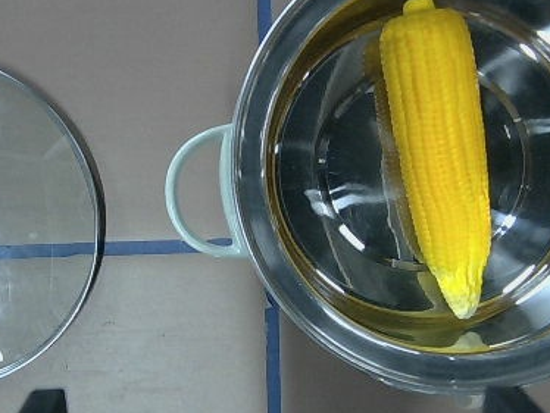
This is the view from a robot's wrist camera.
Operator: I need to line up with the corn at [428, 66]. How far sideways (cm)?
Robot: Just about 9.6 cm to the right.
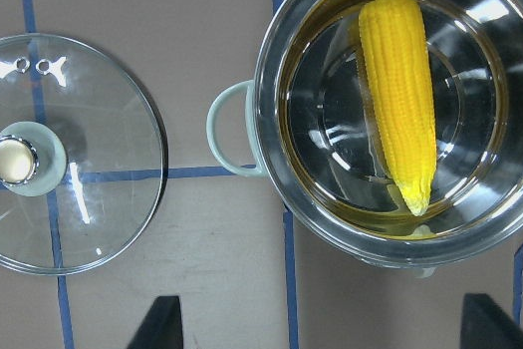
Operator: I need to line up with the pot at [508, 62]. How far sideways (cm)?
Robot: Just about 16.2 cm to the right.
